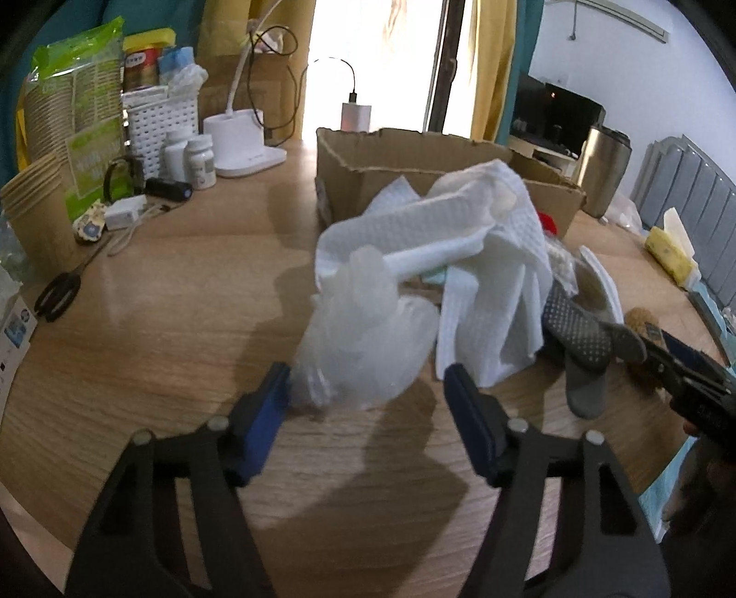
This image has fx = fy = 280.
Looking at the point at (286, 135) and the point at (602, 329), what sits nearer the lens is the point at (602, 329).
As the crow flies, the point at (602, 329) to the point at (452, 353) is 3.4 inches.
The camera is separated from the point at (452, 353) by 5.5 inches.
